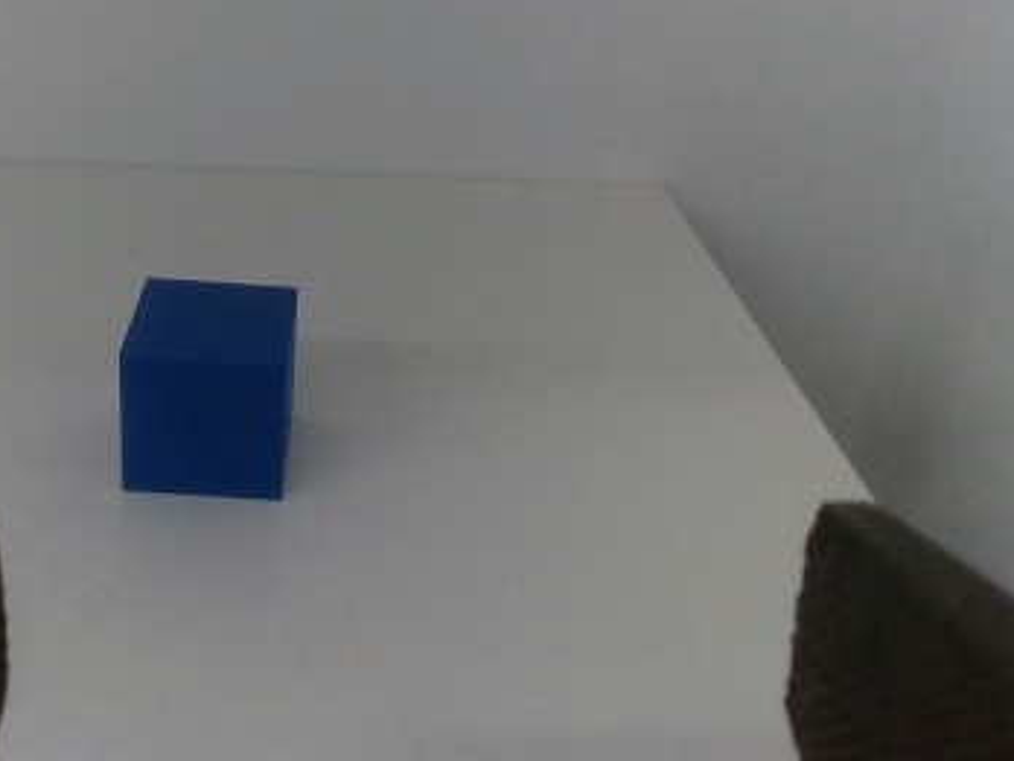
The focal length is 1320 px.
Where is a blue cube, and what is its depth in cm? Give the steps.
Pixel: (205, 357)
Edges: (198, 495), (212, 285)
Span in the image = √((212 − 198)² + (495 − 285)²) = 210 px
Real span ≈ 6.7 cm
Distance = focal length × real span / span in the image = 1320 × 6.7 / 210 = 42.1 cm
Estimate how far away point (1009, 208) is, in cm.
61.2
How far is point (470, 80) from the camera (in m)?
0.65
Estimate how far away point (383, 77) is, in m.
0.65
